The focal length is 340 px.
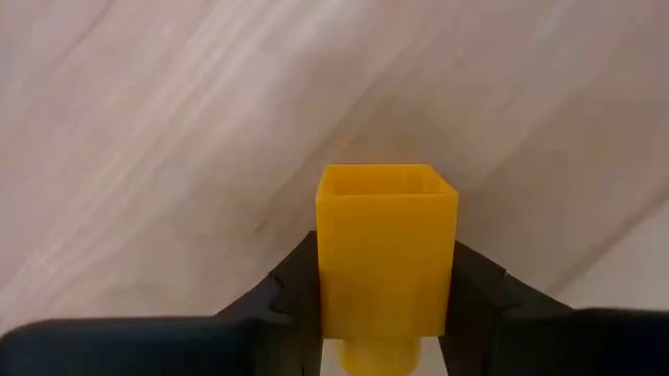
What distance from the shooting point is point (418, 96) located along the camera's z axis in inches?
3.87

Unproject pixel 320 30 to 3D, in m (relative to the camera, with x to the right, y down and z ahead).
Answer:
(-0.005, -0.044, 0.092)

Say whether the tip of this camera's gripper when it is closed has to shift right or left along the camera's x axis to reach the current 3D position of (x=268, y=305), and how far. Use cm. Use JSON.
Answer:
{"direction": "left", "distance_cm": 2.2}

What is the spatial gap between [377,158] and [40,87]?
96mm

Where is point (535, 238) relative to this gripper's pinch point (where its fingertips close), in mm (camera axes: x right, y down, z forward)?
(57, -3, 4)

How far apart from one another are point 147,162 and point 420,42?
0.09m

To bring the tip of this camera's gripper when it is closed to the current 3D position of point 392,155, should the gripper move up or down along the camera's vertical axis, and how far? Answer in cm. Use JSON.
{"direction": "up", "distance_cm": 3.0}

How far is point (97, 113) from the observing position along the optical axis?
0.10 m

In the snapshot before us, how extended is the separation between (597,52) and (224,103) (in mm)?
109

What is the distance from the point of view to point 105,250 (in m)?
0.11

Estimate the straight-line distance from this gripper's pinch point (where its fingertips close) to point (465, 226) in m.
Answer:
0.03

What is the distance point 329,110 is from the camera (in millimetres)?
98

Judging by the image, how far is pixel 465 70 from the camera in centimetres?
9.7

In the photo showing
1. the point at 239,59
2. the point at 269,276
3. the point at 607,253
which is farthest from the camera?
the point at 607,253

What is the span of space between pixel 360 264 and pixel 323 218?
1.4 centimetres

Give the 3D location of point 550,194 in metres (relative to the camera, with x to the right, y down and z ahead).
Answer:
(0.069, 0.001, 0.109)

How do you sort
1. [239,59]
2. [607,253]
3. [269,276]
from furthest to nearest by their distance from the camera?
[607,253] > [239,59] > [269,276]

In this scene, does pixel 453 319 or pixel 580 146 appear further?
pixel 580 146

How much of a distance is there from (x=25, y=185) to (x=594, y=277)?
0.19m

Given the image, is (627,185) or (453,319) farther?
(627,185)

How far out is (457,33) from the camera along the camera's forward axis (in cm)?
9.4

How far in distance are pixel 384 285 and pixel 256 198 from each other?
0.05 metres

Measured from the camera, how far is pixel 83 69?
9.1 centimetres

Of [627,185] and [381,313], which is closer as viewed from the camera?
[381,313]

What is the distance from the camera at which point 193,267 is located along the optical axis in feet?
0.36

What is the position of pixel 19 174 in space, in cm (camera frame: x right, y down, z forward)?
(-9.3, -0.5, 9.8)

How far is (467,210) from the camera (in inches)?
4.28
